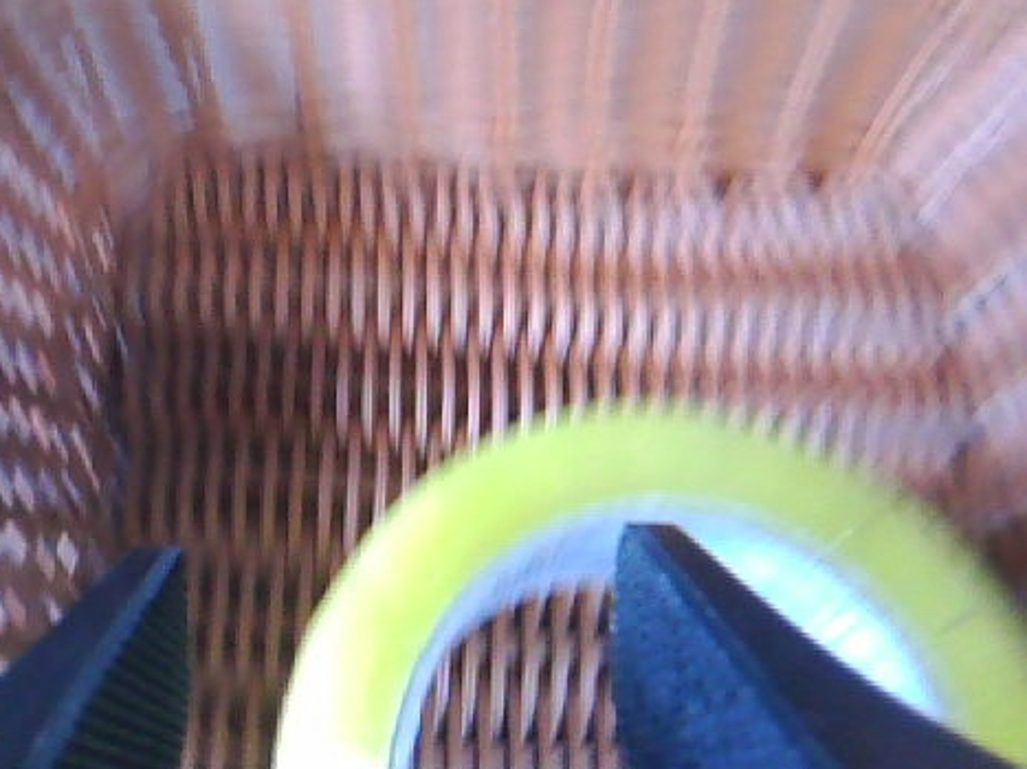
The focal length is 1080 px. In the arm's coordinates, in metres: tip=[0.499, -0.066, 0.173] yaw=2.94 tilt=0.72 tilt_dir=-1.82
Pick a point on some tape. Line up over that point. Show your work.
Tape: pixel (522, 517)
Going straight down, the gripper lands at: (395, 672)
Offset right in the image: about 0.019 m
Offset up in the image: about 0.024 m
Image right, in the arm's axes = (cos(yaw), sin(yaw)) = (cos(2.94), sin(2.94)) = (-0.980, 0.200)
Image up, in the arm's axes = (-sin(yaw), cos(yaw)) = (-0.200, -0.980)
Move = offset right * image right + offset up * image up = 0.019 * (-0.980, 0.200) + 0.024 * (-0.200, -0.980) = (-0.023, -0.020) m
Target = tip + move = (0.499, -0.066) + (-0.023, -0.020) = (0.476, -0.086) m
Distance to move = sqrt((-0.023)^2 + (-0.020)^2) = 0.030 m
Lined up before the move (within 0.02 m)? 0.030 >= 0.02, so no
